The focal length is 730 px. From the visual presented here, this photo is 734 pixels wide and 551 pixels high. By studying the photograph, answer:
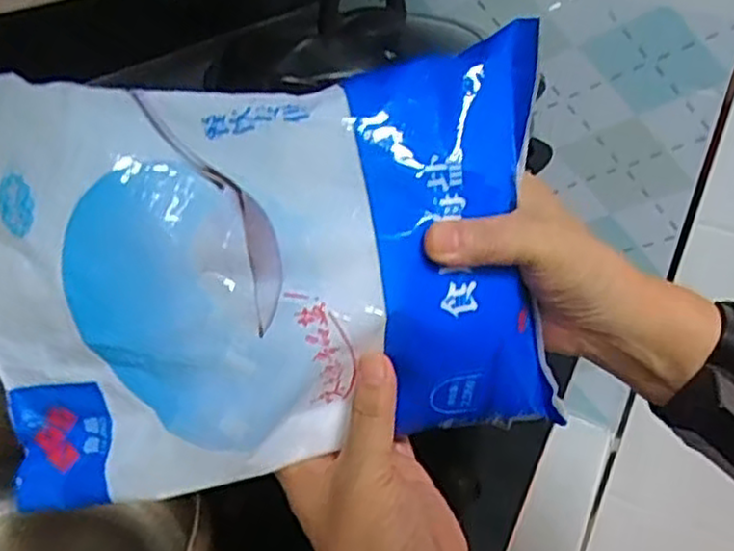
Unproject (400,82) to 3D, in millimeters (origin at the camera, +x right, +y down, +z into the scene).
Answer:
(15, -90, 333)

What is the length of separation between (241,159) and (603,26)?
49.5 cm

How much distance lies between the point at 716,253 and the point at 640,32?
57.3 cm

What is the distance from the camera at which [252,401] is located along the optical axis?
341mm

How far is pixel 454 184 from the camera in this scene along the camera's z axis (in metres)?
0.33

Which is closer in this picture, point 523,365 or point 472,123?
point 472,123

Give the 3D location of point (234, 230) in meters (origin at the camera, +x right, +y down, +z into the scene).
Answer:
(-0.058, -0.020, 0.323)

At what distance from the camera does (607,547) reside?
1.44 meters

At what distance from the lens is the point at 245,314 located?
332mm

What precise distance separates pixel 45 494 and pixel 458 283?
226 millimetres

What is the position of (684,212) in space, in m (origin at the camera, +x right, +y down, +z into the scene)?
(0.329, -0.065, 0.737)

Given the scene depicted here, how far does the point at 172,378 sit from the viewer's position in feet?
1.14

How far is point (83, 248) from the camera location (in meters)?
0.33

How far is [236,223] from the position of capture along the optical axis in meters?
0.32

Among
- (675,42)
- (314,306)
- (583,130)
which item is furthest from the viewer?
(583,130)

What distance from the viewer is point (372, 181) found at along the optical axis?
0.32 m

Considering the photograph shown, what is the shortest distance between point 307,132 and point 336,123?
13 mm

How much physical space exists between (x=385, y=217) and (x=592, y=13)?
470 millimetres

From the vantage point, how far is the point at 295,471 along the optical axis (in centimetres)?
35.7

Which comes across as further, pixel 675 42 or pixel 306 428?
pixel 675 42

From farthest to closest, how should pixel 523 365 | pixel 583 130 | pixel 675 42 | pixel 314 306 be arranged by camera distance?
1. pixel 583 130
2. pixel 675 42
3. pixel 523 365
4. pixel 314 306

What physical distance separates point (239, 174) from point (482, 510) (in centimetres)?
80.7

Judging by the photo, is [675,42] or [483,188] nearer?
[483,188]
